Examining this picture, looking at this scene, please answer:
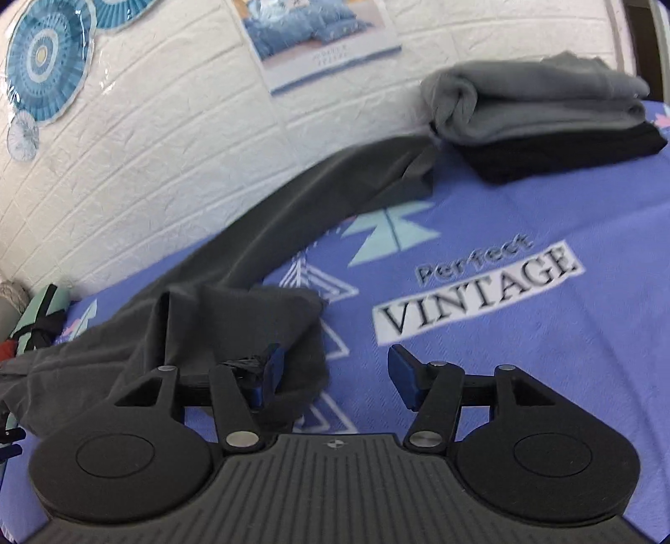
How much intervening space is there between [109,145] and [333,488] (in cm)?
61.7

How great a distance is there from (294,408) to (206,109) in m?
0.448

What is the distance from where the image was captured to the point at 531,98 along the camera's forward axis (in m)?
0.230

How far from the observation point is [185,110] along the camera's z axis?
0.407 m

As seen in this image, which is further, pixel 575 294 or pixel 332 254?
pixel 332 254

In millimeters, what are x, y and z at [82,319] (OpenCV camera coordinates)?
(-514, 98, 476)

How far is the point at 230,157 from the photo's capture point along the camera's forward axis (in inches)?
18.19

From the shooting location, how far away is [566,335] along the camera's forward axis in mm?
151

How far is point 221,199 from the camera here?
506 millimetres

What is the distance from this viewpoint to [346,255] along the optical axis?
0.296 meters

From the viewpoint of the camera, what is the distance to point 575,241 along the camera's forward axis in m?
0.194

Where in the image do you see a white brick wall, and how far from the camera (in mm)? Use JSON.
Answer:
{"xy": [167, 125], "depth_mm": 418}

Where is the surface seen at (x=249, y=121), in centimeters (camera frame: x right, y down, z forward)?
(-13.1, -23.2, 42.8)

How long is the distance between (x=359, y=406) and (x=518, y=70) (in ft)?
1.060

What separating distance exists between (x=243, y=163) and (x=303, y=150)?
10.2 centimetres

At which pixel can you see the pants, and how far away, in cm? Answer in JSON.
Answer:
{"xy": [260, 234], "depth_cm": 32.7}

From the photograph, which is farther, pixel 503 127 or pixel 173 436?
pixel 503 127

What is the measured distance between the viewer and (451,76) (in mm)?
224

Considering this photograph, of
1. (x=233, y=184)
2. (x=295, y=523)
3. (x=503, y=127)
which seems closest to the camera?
(x=295, y=523)
